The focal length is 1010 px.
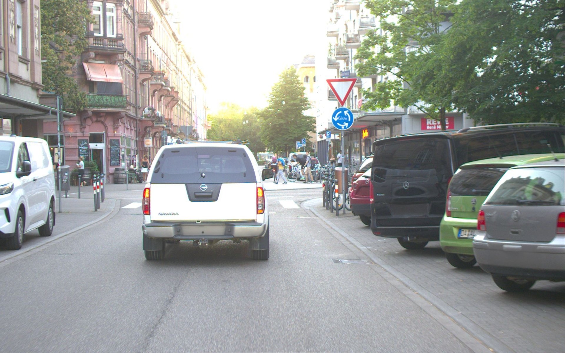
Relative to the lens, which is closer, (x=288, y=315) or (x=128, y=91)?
(x=288, y=315)

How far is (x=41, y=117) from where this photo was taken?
3695 centimetres

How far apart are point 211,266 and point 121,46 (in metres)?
47.4

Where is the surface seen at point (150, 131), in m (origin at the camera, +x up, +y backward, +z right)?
(3.05, -74.35, -9.59)

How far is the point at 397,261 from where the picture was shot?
50.0 feet

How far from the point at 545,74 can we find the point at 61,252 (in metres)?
14.1

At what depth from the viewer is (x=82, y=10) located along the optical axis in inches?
2123

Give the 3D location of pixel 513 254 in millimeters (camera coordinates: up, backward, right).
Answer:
(-812, -10130, 2339)

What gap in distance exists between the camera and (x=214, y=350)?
26.7 feet

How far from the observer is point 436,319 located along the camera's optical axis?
9.62m

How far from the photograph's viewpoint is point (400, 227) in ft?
51.3

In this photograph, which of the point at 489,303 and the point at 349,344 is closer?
the point at 349,344

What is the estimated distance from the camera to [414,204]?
15439mm

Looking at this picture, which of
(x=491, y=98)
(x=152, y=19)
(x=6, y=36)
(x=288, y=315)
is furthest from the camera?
(x=152, y=19)

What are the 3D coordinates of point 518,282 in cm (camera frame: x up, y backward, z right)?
(-115, -1060, 250)

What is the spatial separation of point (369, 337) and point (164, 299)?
10.5 feet

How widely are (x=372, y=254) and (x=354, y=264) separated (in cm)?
114

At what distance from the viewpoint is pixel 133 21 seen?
219 ft

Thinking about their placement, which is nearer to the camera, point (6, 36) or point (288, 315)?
point (288, 315)

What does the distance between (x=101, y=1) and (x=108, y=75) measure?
434 cm

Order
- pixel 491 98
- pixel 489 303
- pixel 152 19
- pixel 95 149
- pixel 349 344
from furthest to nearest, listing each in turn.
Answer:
pixel 152 19
pixel 95 149
pixel 491 98
pixel 489 303
pixel 349 344

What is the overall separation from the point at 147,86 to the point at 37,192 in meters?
57.0

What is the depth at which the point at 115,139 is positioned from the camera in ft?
202
